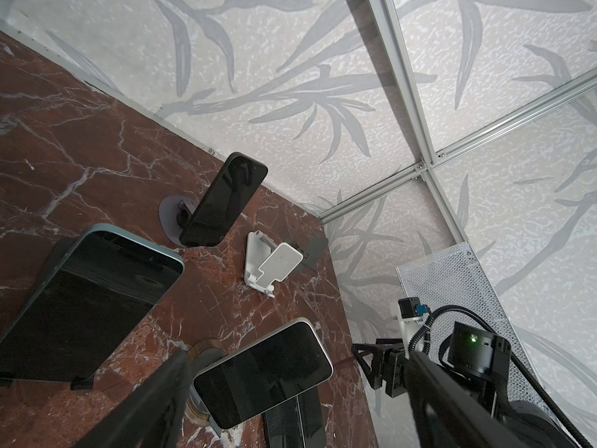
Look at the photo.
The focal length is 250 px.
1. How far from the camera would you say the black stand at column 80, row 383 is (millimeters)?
I'd estimate 222 millimeters.
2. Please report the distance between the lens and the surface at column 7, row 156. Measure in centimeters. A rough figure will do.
I'd estimate 26 centimeters.
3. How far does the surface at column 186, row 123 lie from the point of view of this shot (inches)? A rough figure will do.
Around 20 inches.
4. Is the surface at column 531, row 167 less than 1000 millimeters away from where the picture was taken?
Yes
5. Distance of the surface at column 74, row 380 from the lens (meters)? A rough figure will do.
Its depth is about 0.22 meters.
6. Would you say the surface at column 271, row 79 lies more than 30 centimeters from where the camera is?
Yes
